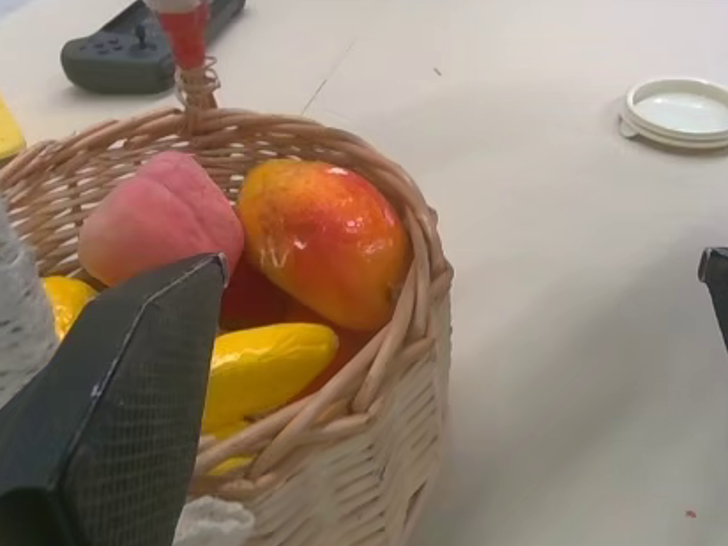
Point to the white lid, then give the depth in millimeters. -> (684, 112), 498mm
